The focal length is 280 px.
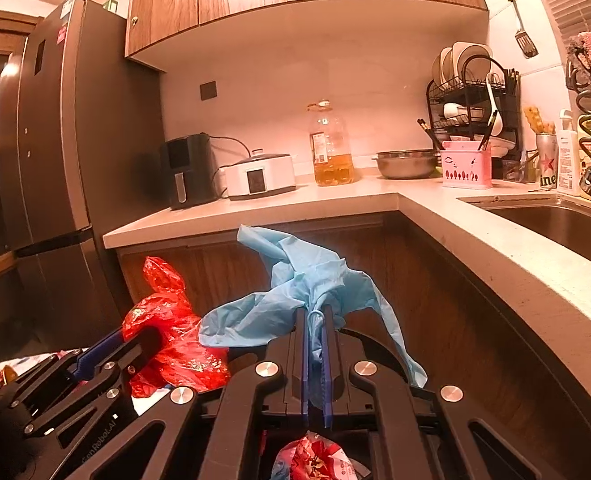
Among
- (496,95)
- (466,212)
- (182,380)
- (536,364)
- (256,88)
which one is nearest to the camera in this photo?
(182,380)

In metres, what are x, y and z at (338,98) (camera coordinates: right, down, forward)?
(0.188, -0.655, 1.151)

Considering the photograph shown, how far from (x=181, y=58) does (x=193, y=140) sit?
0.478 m

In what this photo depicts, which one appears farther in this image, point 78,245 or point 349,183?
point 349,183

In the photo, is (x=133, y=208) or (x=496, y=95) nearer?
(x=496, y=95)

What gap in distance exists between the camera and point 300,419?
2.61 inches

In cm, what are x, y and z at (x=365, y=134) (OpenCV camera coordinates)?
(31.7, -48.9, 118.3)

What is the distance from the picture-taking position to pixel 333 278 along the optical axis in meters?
0.126

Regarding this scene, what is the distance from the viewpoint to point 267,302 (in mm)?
124

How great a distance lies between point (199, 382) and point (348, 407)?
10.4 centimetres

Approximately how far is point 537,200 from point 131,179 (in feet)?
4.664

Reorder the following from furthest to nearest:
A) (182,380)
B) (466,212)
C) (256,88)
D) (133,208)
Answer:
(256,88), (133,208), (466,212), (182,380)

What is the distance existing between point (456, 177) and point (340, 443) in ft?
2.376

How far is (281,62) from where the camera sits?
3.685 feet

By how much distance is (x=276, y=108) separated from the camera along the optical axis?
119.0cm

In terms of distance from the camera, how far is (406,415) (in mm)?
57

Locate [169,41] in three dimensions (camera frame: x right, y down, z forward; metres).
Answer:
(-0.537, -0.821, 0.841)

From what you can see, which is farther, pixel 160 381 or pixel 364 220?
pixel 364 220

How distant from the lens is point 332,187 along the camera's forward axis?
97.0 cm

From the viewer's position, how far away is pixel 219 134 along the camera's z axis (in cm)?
124.6

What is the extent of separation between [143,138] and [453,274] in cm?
129.6

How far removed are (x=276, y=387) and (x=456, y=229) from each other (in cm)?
35.4

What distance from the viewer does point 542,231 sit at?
50.2 cm
